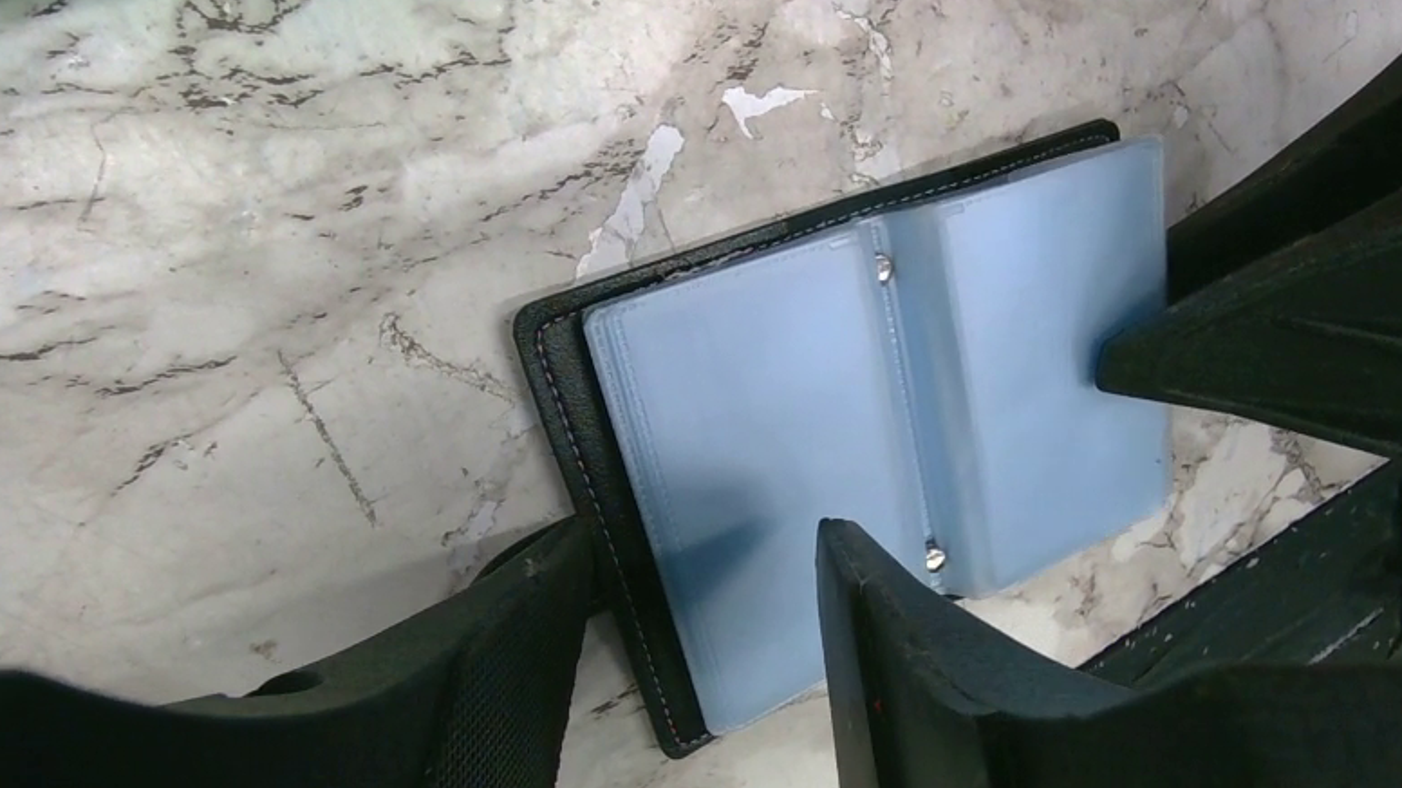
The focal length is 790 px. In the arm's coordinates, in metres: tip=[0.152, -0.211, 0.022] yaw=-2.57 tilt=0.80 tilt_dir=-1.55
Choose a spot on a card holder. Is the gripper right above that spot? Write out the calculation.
Card holder: at (562, 369)
Spot straight below the gripper: (690, 526)
Gap right in the image: about -0.024 m
Gap up in the image: about 0.032 m
Image right, in the arm's axes = (cos(yaw), sin(yaw)) = (cos(-2.57), sin(-2.57)) = (-0.841, -0.541)
Image up, in the arm's axes = (-sin(yaw), cos(yaw)) = (0.541, -0.841)
Move = gap right * image right + gap up * image up = -0.024 * (-0.841, -0.541) + 0.032 * (0.541, -0.841) = (0.037, -0.014) m
Goal = tip + move = (0.152, -0.211) + (0.037, -0.014) = (0.189, -0.225) m
Length of the move = sqrt(0.037^2 + (-0.014)^2) = 0.040 m
Lined up (within 0.02 m)? 0.040 >= 0.02, so no
